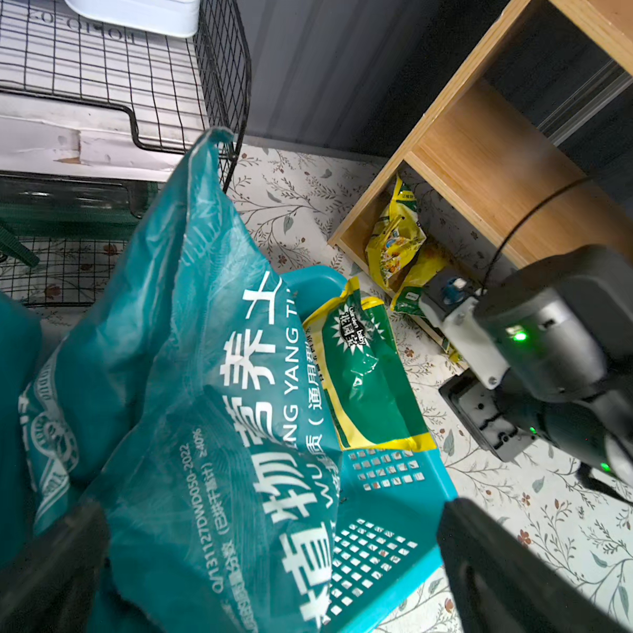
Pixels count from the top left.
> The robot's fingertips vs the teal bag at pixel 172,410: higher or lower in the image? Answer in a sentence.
The robot's fingertips are lower in the image.
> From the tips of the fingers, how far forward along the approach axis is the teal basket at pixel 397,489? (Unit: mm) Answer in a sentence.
The gripper's remaining advance to be level with the teal basket at pixel 397,489 is 175 mm.
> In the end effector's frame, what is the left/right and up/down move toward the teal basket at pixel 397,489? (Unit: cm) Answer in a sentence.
It's 12.6 cm right and 20.9 cm down in the gripper's frame.
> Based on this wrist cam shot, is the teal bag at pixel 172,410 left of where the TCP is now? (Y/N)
Y
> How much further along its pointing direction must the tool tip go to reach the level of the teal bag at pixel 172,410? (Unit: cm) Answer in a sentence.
Counting only the direction the gripper points, the teal bag at pixel 172,410 is ahead of the jaw tips by 6.1 cm.
